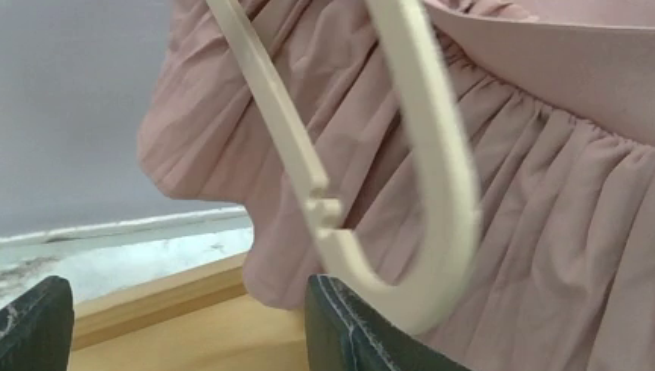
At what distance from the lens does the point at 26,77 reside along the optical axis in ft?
1.861

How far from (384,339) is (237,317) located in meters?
0.552

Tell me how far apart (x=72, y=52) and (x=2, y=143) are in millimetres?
124

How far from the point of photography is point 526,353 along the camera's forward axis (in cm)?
27.3

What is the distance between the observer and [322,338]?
0.419 feet

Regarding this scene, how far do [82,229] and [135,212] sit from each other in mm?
62

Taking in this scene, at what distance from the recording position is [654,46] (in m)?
0.237

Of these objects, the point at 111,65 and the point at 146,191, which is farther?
the point at 146,191

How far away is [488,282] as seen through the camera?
0.913 feet

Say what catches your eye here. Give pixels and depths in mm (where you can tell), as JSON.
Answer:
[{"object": "skirt", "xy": [637, 247], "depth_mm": 251}, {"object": "cream plastic hanger", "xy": [396, 64]}]

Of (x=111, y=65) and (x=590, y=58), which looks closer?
(x=590, y=58)

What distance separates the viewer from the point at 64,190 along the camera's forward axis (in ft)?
2.189

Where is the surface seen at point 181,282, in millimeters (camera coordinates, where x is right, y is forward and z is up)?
(-139, 608, -92)

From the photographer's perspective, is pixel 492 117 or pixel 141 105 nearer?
pixel 492 117

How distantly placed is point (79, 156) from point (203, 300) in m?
0.196

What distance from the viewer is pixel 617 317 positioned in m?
0.253

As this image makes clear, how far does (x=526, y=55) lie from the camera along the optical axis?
10.23 inches

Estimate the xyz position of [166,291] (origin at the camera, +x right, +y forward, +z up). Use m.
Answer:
(-0.152, 0.601, -0.100)
